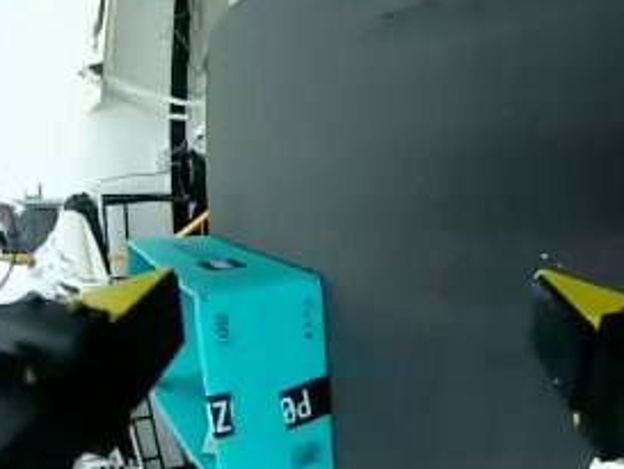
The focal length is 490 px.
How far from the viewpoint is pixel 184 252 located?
724 millimetres

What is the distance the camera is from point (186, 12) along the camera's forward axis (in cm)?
324.0

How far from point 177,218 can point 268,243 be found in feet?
9.02

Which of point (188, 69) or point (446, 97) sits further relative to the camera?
point (188, 69)

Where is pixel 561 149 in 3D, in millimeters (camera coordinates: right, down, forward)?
(171, -51, 297)

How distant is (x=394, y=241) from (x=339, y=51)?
21.5 cm

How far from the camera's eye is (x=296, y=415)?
57.0 centimetres

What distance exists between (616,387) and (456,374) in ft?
1.20

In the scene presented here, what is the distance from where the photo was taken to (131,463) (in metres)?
3.00

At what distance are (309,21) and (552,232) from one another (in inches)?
15.35

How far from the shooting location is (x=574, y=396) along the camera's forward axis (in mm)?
82

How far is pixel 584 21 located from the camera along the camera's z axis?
0.855ft

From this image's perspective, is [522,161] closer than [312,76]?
Yes

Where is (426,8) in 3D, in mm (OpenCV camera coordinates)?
(101, -197, 381)

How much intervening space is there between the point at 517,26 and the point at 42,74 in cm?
324.9

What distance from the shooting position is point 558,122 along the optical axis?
29.4 centimetres

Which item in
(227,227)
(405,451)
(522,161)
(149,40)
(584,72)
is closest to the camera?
(584,72)

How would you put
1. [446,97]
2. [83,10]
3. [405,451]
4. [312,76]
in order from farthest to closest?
[83,10]
[312,76]
[405,451]
[446,97]

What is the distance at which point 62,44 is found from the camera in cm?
278.4

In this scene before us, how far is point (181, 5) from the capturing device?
3202mm

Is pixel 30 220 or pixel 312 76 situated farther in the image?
pixel 30 220

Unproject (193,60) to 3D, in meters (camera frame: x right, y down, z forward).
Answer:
(-0.876, -1.214, 3.235)

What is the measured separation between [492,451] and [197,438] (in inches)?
18.07
